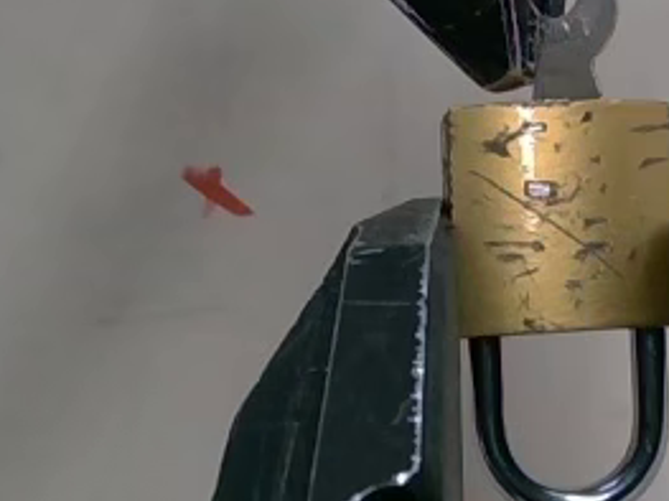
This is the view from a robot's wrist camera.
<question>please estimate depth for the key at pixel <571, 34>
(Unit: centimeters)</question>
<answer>Roughly 10.6 cm from the viewpoint.</answer>
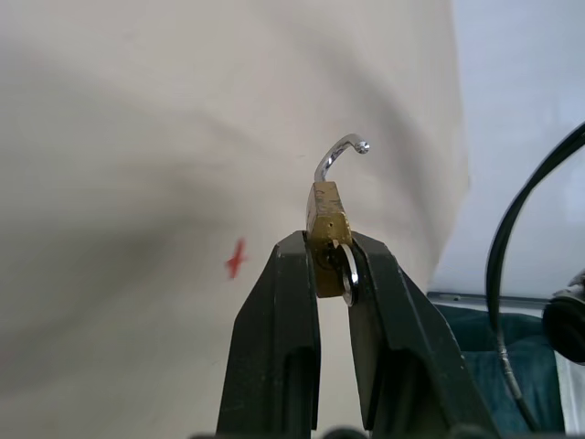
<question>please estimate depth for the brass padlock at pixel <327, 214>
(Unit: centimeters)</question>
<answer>Roughly 8.6 cm from the viewpoint.</answer>
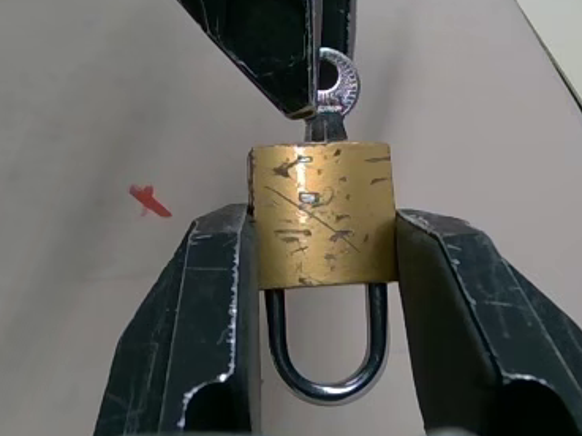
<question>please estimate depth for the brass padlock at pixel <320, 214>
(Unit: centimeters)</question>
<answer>Roughly 9.5 cm from the viewpoint.</answer>
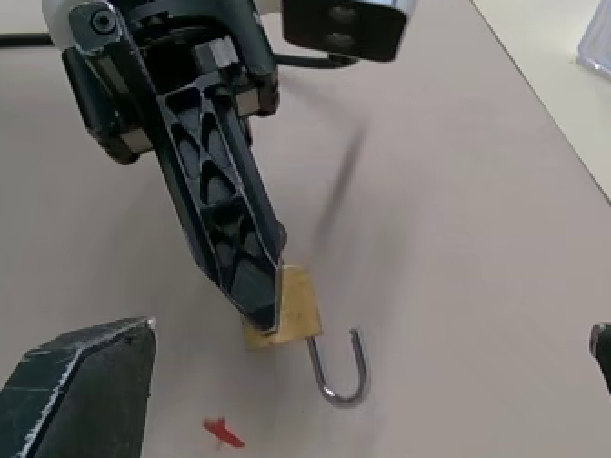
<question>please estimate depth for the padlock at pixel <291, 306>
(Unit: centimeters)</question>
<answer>Roughly 21.4 cm from the viewpoint.</answer>
